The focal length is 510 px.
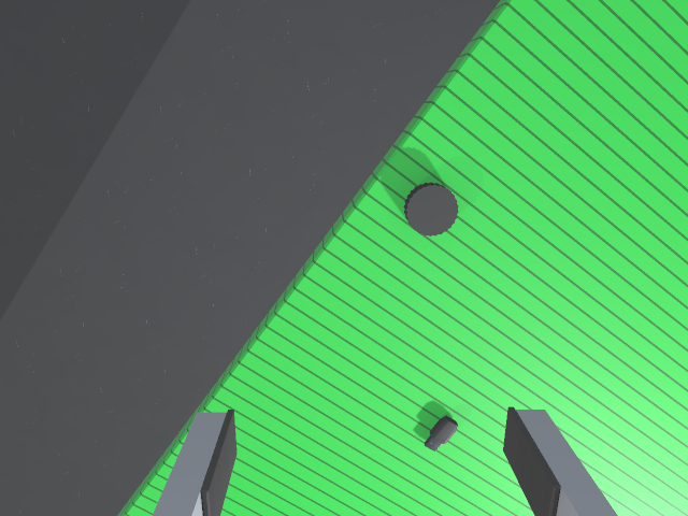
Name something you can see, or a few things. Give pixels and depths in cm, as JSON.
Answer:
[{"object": "plug", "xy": [441, 432], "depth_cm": 45.1}, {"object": "cap", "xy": [431, 209], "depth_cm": 38.7}]

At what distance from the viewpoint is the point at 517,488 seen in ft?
1.594

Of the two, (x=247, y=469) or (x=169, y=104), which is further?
(x=169, y=104)

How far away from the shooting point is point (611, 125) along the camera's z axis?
1.271 feet

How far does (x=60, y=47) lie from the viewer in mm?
927

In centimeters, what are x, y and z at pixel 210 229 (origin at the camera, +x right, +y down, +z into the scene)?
(-27.5, -5.9, 103.9)

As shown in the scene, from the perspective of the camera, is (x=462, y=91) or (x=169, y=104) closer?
(x=462, y=91)

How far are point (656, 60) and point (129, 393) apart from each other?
1.145m

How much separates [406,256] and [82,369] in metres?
0.981

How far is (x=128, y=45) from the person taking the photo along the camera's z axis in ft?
3.053

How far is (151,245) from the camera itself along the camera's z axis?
1.044m

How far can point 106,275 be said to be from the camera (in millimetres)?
1059

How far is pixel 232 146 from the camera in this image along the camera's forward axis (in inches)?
39.04

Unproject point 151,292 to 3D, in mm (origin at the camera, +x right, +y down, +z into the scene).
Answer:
(-410, 74, 1074)

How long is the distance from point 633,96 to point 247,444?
430 mm

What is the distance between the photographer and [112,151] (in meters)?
0.985

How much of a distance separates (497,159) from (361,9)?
66.4 cm
